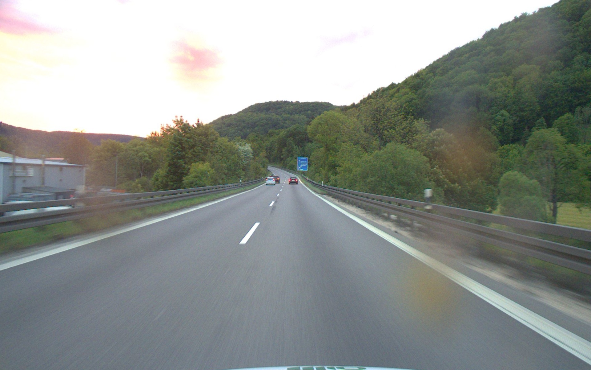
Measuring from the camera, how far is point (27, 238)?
37.2 feet

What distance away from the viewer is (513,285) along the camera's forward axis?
25.8 feet

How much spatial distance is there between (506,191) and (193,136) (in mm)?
42162

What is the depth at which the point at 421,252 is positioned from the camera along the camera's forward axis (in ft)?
36.8

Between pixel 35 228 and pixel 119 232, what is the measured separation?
3329 millimetres

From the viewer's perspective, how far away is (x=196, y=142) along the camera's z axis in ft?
237

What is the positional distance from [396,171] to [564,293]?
55.3 metres

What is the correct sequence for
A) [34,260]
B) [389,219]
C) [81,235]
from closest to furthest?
[34,260] < [81,235] < [389,219]

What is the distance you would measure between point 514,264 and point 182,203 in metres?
19.7

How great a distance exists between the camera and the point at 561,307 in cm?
642

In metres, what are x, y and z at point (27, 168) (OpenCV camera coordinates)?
(-26.68, -1.27, 48.68)

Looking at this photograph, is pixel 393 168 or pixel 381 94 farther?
pixel 381 94

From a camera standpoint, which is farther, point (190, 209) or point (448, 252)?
point (190, 209)

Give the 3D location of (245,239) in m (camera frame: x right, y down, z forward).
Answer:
(-1.45, 1.43, 13.03)

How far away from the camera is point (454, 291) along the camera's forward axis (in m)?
7.25

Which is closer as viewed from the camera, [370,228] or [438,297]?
[438,297]

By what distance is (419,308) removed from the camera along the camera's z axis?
20.5 feet

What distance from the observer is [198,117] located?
74.3 meters

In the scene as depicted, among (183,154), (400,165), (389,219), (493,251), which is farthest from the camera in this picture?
(183,154)

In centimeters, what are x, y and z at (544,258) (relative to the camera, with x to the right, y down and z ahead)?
(377, 112, 768)

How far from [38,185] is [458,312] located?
52.4 m

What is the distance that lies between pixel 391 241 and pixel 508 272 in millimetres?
4367

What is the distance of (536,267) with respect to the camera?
897cm
